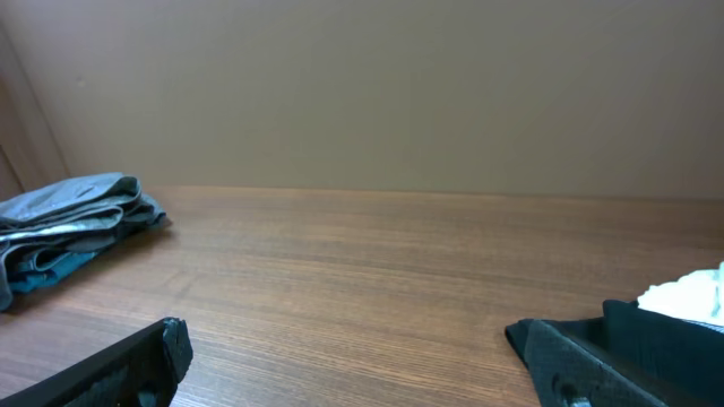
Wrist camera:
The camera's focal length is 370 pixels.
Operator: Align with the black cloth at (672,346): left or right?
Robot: Right.
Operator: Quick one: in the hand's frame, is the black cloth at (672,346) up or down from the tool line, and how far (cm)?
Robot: 14.1 cm down.
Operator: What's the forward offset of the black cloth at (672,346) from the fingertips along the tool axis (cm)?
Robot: About 13.3 cm.
